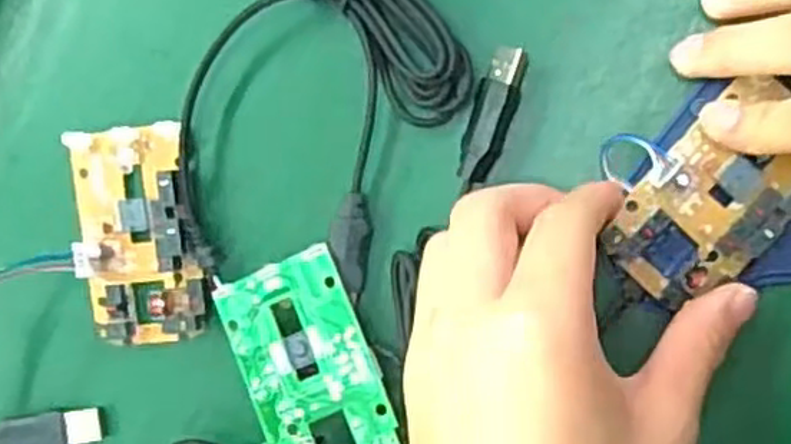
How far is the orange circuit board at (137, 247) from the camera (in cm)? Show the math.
Opposite edges: (124, 126), (151, 347)
Actual size ≈ 8.1 cm
Size in the image = sqrt((151 - 124)^2 + (347 - 126)^2) = 223 px
Focal length ≈ 910 px
Depth = focal length * actual size / size in the image = 910 * 8.1 / 223 = 33.1 cm
